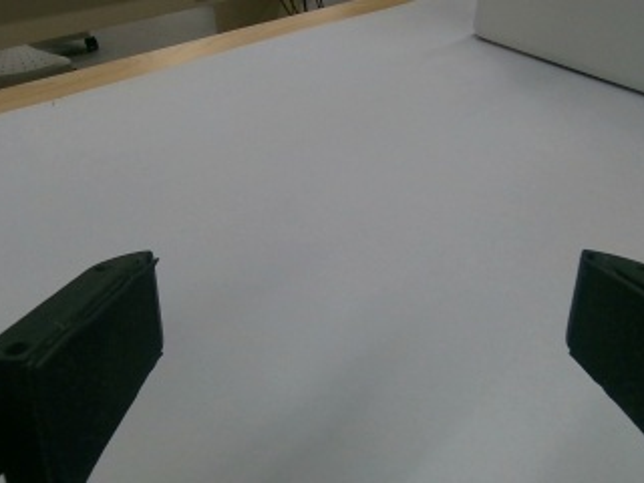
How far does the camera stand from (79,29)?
1234mm

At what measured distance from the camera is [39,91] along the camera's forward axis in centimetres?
38.0

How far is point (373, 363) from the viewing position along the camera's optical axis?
7.21 inches

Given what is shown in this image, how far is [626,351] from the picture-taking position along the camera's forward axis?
0.261 ft

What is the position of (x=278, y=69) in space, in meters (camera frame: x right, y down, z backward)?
(-0.039, -0.154, -0.389)

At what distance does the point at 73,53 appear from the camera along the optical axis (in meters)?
1.795

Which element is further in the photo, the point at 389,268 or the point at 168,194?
the point at 168,194

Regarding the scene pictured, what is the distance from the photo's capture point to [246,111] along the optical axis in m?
0.335

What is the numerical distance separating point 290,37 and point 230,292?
0.336 m

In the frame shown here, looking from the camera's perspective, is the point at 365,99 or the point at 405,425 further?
the point at 365,99

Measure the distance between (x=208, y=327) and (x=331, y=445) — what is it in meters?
0.074

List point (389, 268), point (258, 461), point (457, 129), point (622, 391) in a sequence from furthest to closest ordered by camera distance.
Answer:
point (457, 129), point (389, 268), point (258, 461), point (622, 391)

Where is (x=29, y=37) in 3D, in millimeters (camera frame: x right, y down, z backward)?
(-798, -557, -1173)

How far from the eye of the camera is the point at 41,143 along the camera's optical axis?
29.7cm

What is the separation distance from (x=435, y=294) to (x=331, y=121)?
0.557 feet

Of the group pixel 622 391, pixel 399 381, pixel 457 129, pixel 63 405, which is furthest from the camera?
pixel 457 129

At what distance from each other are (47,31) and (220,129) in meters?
1.220

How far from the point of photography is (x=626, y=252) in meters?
0.233

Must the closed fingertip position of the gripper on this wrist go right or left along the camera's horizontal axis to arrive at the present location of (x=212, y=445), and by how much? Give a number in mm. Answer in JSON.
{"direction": "left", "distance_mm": 48}

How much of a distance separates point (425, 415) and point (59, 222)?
21.4 cm

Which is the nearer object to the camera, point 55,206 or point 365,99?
point 55,206

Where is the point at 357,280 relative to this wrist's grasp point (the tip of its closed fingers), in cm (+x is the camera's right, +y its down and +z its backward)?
(0.9, 1.2, -10.2)

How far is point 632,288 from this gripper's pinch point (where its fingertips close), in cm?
5.9

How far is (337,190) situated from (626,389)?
200 millimetres

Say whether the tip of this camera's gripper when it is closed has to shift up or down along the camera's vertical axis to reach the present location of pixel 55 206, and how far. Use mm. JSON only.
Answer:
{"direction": "up", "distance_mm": 28}

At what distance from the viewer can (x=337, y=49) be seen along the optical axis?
0.426 metres

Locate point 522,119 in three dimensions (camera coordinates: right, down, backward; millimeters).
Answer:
(153, -93, -334)
